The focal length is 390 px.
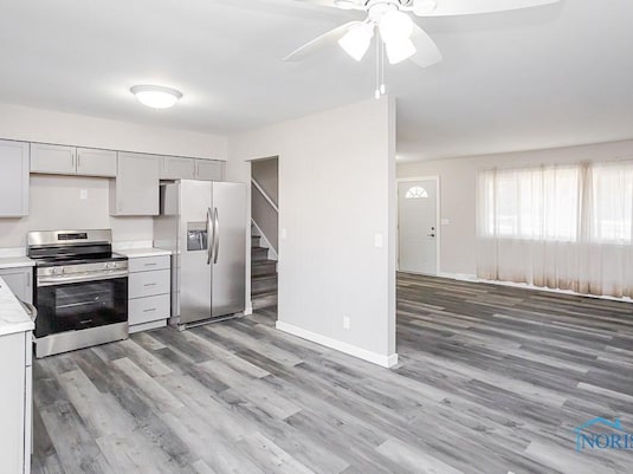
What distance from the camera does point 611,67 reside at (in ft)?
9.08

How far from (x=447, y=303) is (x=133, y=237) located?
179 inches

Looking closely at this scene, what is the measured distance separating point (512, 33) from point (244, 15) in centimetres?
155

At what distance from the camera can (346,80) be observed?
10.2 feet

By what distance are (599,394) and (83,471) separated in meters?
3.56

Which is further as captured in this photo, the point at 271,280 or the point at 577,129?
the point at 271,280

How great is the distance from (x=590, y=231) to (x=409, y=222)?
132 inches

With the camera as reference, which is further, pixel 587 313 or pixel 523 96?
pixel 587 313

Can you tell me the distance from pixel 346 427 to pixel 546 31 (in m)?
2.71

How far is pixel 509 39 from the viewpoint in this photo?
2.34 m

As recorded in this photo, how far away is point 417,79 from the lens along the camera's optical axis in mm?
3067

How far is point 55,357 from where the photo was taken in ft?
12.3

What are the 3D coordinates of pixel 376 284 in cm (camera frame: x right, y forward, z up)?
(56, 358, -44)

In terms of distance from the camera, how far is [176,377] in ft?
10.8

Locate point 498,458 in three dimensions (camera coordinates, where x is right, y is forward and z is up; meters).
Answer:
(1.05, 2.20, -1.27)

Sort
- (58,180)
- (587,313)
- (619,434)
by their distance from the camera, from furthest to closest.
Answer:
(587,313) → (58,180) → (619,434)

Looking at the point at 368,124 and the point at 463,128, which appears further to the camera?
the point at 463,128

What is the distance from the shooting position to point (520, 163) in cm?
678

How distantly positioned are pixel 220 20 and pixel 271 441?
8.13 ft

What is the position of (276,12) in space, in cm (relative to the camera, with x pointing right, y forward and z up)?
(-21, 203, 118)

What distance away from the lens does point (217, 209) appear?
4.82 metres

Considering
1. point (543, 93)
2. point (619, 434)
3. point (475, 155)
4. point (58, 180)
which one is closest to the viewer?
point (619, 434)

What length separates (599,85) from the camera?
316cm
